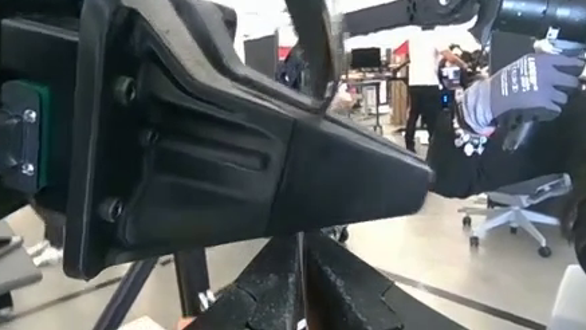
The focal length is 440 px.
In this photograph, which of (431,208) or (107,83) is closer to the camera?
(107,83)

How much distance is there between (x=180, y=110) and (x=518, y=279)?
2.946 m

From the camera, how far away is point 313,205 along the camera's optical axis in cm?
9.8

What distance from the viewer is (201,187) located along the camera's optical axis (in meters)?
0.093

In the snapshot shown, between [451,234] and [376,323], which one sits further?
[451,234]

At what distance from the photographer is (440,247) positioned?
3.097m

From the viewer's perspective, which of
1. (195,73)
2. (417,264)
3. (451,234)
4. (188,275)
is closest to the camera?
(195,73)

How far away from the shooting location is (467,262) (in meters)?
2.873

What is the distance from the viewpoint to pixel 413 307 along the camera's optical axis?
67 mm

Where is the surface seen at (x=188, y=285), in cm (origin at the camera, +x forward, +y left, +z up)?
(60.2, 14.8, -17.0)

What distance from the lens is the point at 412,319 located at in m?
0.063

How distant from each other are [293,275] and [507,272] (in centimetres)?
298.4

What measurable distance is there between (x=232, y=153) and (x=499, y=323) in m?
2.481

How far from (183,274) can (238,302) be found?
0.568m

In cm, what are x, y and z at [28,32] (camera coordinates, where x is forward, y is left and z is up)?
(8.6, 5.5, 2.8)

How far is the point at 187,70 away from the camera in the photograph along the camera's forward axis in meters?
0.085

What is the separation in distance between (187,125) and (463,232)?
352.9 centimetres

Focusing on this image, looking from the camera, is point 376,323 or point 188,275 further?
point 188,275

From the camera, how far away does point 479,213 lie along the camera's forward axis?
3.522 meters

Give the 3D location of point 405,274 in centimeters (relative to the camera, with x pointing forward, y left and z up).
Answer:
(275.4, -69.6, -68.2)

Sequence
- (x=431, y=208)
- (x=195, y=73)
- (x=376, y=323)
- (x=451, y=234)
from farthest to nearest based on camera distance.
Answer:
(x=431, y=208) → (x=451, y=234) → (x=195, y=73) → (x=376, y=323)

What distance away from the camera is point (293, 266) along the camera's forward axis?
0.082 metres
